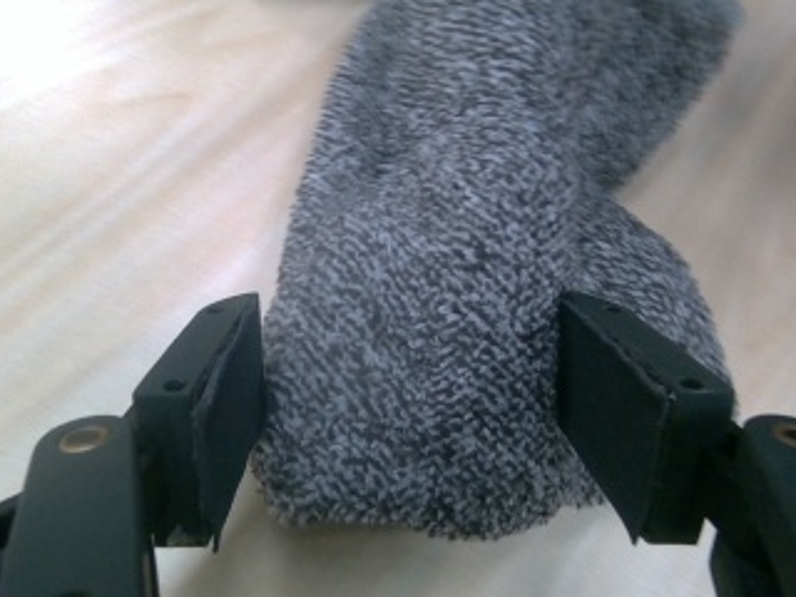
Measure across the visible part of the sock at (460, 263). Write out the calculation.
True span: about 7.7 cm
Edges: (283, 256), (688, 273)
Span in pixels = sqrt((688 - 283)^2 + (273 - 256)^2) = 405 px
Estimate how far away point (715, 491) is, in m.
0.062
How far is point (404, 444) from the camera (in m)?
0.080
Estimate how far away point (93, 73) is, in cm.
15.5
